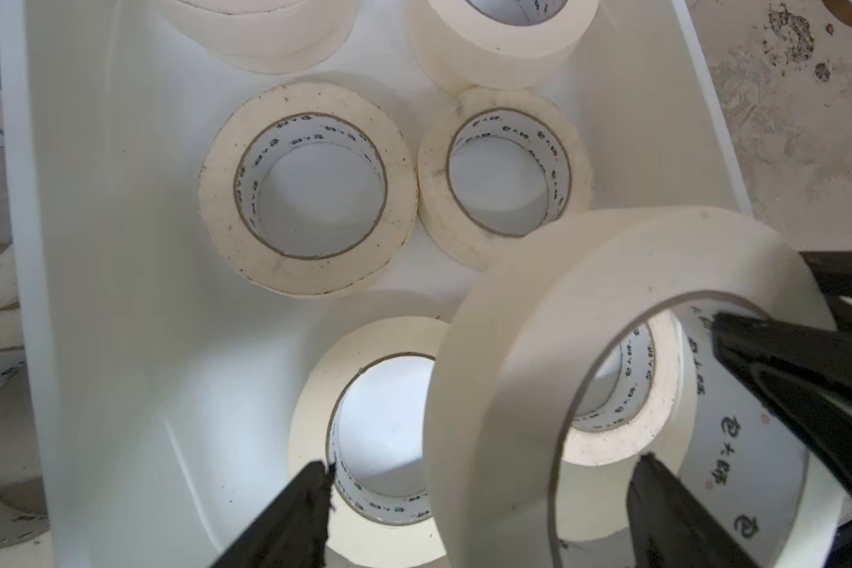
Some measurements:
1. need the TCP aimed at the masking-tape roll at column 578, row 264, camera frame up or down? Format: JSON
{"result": "up"}
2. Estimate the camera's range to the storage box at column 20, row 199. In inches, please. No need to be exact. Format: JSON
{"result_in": 6}
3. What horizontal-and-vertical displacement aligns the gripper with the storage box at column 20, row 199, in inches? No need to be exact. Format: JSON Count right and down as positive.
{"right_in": -7, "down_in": -1}
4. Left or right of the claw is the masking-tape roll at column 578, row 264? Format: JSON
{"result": "right"}
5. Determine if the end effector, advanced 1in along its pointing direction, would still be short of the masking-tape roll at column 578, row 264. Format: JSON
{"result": false}
